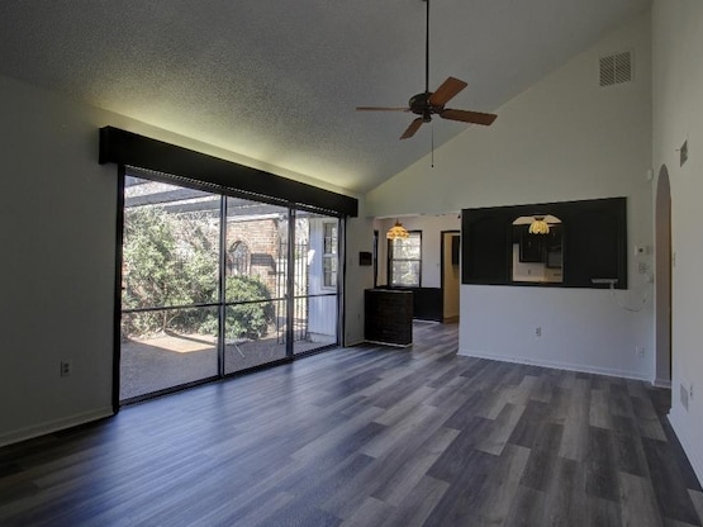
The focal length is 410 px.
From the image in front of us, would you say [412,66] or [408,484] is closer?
[408,484]

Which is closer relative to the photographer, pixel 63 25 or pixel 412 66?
pixel 63 25

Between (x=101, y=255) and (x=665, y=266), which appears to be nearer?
(x=101, y=255)

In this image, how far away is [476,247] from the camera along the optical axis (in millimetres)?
6166

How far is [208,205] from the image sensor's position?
4.66 m

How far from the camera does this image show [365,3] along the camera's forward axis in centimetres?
334

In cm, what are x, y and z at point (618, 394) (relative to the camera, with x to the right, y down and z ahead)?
(291, 143, 445)

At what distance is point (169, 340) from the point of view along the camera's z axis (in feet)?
14.3

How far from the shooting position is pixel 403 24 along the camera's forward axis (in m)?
3.72

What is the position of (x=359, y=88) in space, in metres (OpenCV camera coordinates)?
(0.08, -1.89, 4.34)

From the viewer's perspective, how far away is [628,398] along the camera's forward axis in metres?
4.32

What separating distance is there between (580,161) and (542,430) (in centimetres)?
364

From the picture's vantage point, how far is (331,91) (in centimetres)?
427

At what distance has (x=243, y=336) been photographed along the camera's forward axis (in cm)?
523

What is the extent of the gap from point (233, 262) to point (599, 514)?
412 cm

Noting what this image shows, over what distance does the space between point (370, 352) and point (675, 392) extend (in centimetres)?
383

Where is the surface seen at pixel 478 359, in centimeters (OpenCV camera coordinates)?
(186, 140, 601)

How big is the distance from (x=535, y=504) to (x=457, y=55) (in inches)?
165

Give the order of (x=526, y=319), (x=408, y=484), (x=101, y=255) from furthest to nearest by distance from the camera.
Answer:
(x=526, y=319)
(x=101, y=255)
(x=408, y=484)

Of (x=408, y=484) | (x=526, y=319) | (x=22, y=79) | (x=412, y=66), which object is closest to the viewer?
(x=408, y=484)

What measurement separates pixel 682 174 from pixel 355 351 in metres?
4.69

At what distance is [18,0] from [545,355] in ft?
20.9

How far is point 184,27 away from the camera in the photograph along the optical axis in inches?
118
